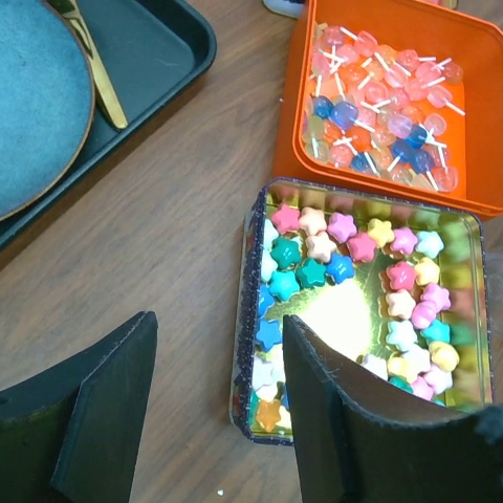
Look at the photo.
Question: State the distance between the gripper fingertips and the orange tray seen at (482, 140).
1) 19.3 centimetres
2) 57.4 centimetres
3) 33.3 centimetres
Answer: 3

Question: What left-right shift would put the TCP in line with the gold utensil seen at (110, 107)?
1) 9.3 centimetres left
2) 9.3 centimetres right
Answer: 1

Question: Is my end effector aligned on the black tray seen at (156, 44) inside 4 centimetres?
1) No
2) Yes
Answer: 1

